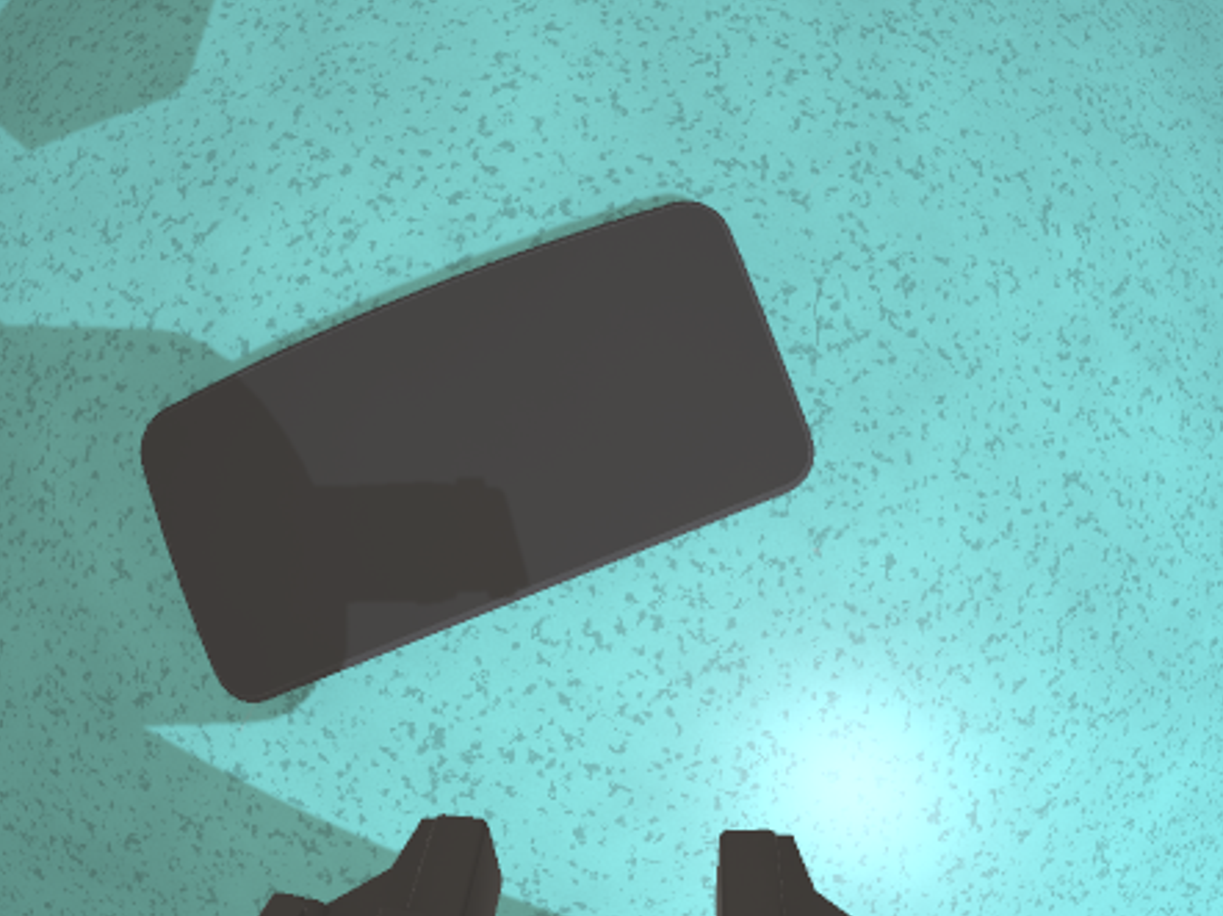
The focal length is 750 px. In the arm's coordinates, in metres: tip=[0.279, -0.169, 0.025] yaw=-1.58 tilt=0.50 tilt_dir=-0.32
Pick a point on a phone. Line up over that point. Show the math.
Phone: pixel (474, 446)
Going straight down, the gripper lands at: (586, 707)
Offset right in the picture ≈ -0.025 m
Offset up in the picture ≈ 0.059 m
Picture right, in the arm's axes = (cos(yaw), sin(yaw)) = (cos(-1.58), sin(-1.58)) = (-0.009, -1.000)
Picture up, in the arm's axes = (-sin(yaw), cos(yaw)) = (1.000, -0.009)
Move = offset right · picture right + offset up · picture up = -0.025 · (-0.009, -1.000) + 0.059 · (1.000, -0.009) = (0.059, 0.024) m
Goal = tip + move = (0.279, -0.169) + (0.059, 0.024) = (0.338, -0.145) m
Distance to move = √(0.059² + 0.024²) = 0.064 m
Lined up before moving (within 0.02 m)? 0.064 ≥ 0.02, so no
